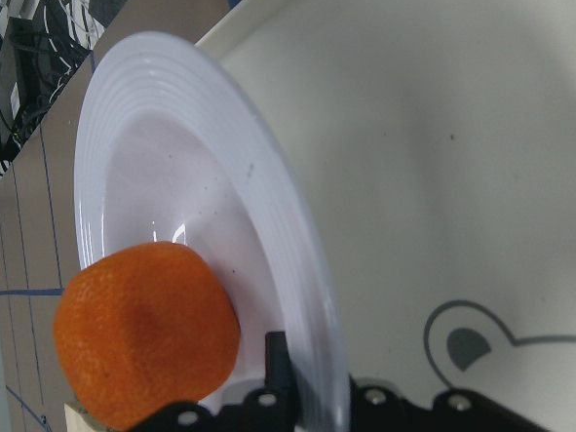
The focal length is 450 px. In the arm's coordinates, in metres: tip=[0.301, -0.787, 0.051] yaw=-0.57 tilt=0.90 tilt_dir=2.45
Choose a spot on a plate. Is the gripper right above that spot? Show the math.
Plate: at (180, 163)
Spot straight below the gripper: (384, 332)
Gap right in the image ≈ -0.059 m
Gap up in the image ≈ 0.072 m
Image right, in the arm's axes = (cos(yaw), sin(yaw)) = (cos(-0.57), sin(-0.57)) = (0.842, -0.540)
Image up, in the arm's axes = (-sin(yaw), cos(yaw)) = (0.540, 0.842)
Move = gap right × image right + gap up × image up = -0.059 × (0.842, -0.540) + 0.072 × (0.540, 0.842) = (-0.011, 0.092) m
New position = tip + move = (0.301, -0.787) + (-0.011, 0.092) = (0.290, -0.695) m
Length of the move = √((-0.011)² + 0.092²) = 0.093 m
Lined up (within 0.02 m)? 0.093 ≥ 0.02, so no
